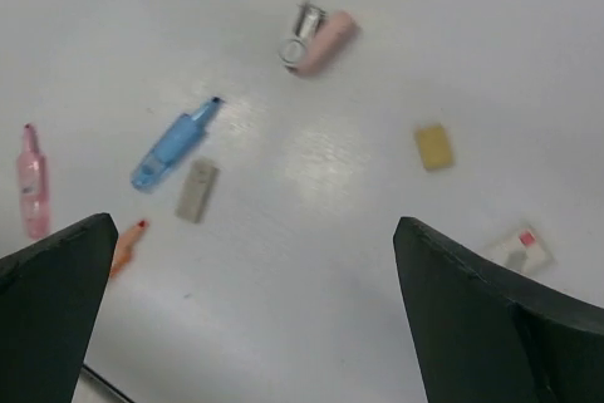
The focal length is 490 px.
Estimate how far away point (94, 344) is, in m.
0.462
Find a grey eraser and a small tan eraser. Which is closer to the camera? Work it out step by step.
Grey eraser: pixel (202, 173), depth ~ 44.4 cm
Small tan eraser: pixel (433, 146), depth ~ 39.7 cm
Compare the depths: 39.7 < 44.4
Answer: small tan eraser
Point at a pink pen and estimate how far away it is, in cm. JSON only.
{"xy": [32, 165], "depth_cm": 49.2}
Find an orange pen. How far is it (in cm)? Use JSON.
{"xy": [132, 234], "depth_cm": 45.7}
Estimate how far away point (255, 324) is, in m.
0.424
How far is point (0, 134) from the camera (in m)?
0.518
